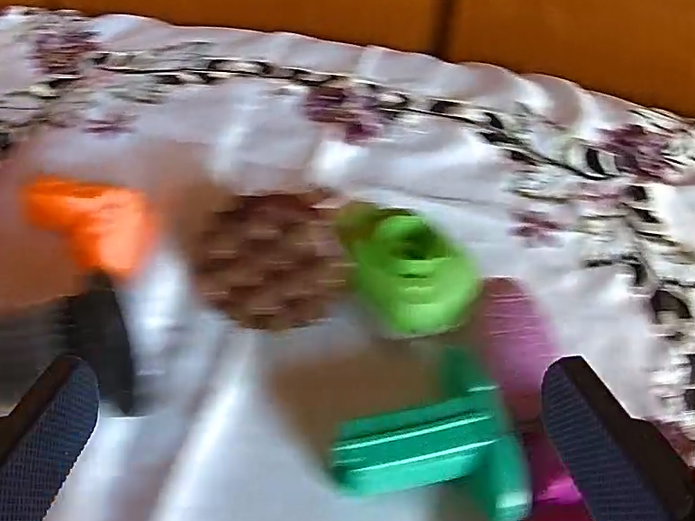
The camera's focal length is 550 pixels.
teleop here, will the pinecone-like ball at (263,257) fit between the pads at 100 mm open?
yes
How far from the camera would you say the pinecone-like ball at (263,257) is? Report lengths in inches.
8.6 in
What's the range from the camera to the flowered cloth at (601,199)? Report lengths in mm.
308 mm
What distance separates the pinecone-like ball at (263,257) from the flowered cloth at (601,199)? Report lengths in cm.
21.6 cm
